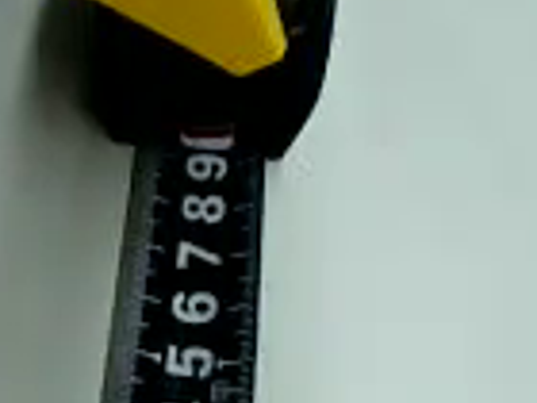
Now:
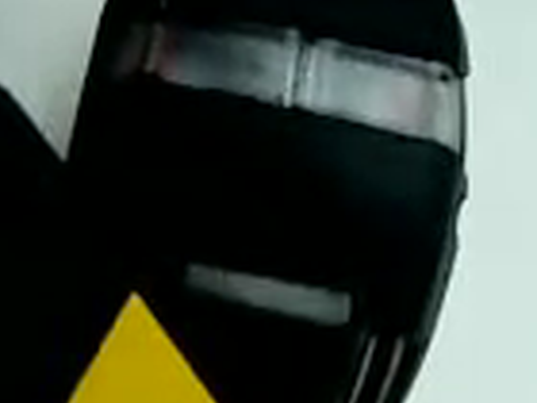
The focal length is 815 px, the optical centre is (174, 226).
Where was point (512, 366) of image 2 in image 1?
[489, 23]
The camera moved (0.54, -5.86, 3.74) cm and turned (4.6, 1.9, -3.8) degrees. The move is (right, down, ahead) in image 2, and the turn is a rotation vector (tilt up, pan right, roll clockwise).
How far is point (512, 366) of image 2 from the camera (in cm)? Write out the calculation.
Same point in image 1: (489, 23)
Lens distortion: too large to triangulate
Depth by eye ≈ 15.5 cm
